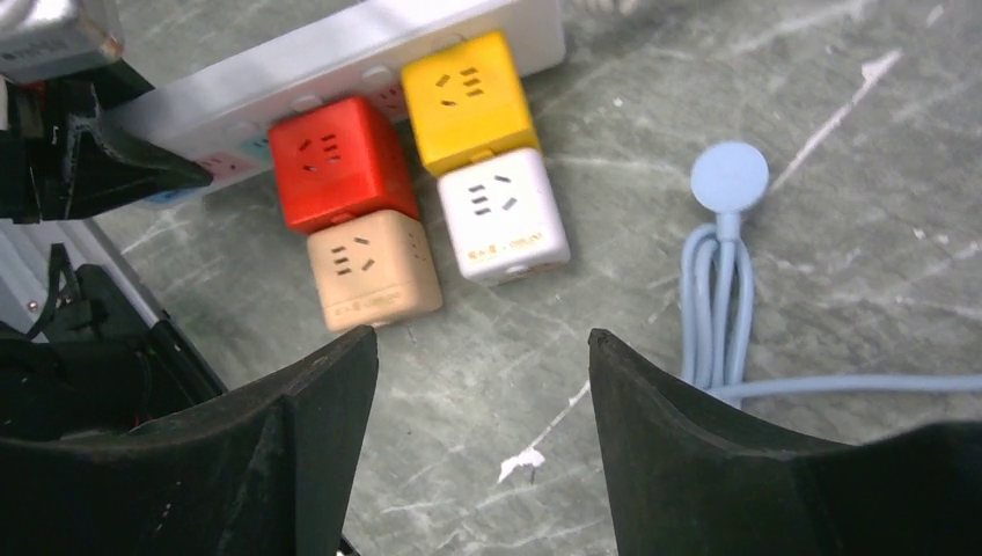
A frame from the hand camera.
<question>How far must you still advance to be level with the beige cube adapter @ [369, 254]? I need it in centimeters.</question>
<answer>~10.5 cm.</answer>
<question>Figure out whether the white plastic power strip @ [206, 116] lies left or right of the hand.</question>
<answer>Left.</answer>
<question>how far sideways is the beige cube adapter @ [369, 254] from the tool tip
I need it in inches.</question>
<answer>2.6 in to the left.</answer>
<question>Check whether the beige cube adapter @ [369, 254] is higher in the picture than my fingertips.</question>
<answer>Yes.</answer>
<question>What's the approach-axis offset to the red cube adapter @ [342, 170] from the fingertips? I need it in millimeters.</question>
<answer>~139 mm.</answer>
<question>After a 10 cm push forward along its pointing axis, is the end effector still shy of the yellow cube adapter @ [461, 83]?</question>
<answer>Yes.</answer>
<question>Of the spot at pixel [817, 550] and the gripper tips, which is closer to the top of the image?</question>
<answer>The gripper tips.</answer>
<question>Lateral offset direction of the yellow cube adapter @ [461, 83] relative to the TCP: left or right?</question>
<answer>Left.</answer>
